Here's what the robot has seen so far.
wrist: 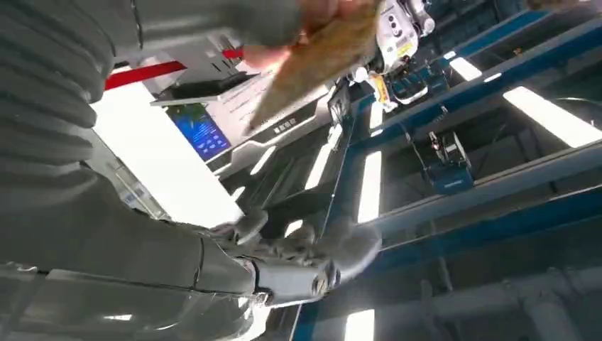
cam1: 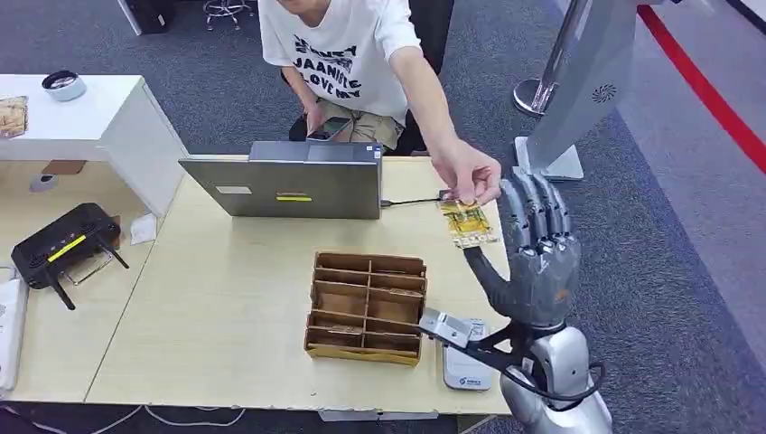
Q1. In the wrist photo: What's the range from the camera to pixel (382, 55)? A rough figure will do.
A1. 1.8 metres.

